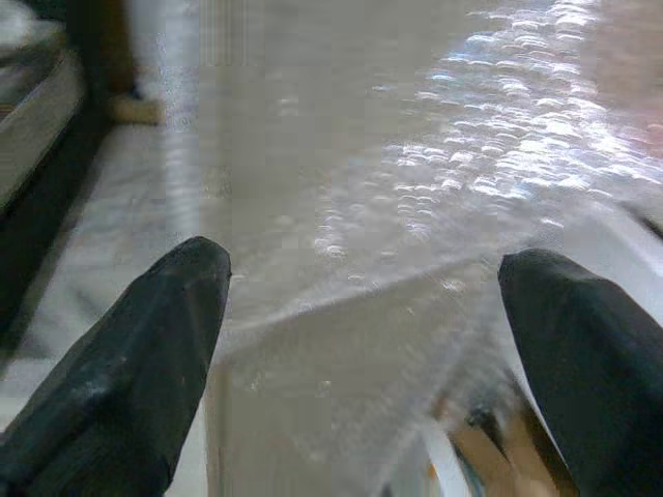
Q1. Which is nearer to the camera, would you say: the spot at pixel [57, 307] or the spot at pixel [380, 476]?
A1. The spot at pixel [380, 476]

Q2. Find which of the spot at pixel [426, 237] and the spot at pixel [358, 343] lies farther from the camera.
A2. The spot at pixel [358, 343]

Q3. Find the distance between the spot at pixel [203, 339] and the camera.
A3. 85 millimetres

